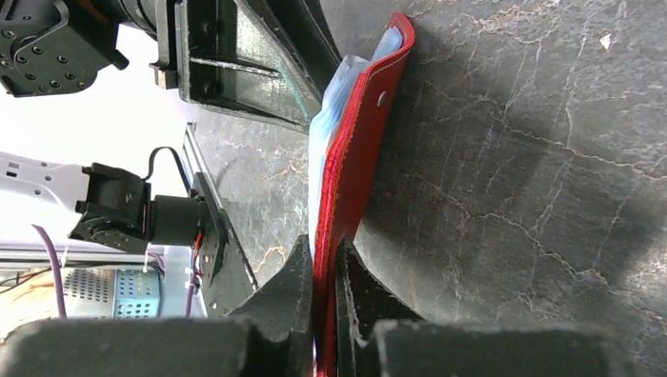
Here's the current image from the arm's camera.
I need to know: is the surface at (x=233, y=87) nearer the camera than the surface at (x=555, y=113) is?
nope
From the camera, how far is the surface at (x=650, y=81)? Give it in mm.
109
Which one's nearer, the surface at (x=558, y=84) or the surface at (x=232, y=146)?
surface at (x=558, y=84)
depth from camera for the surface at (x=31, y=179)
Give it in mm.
395
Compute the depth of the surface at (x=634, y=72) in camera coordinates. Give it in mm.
112
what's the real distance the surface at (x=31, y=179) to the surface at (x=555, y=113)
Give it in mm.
450
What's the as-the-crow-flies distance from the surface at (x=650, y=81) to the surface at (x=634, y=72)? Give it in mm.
5
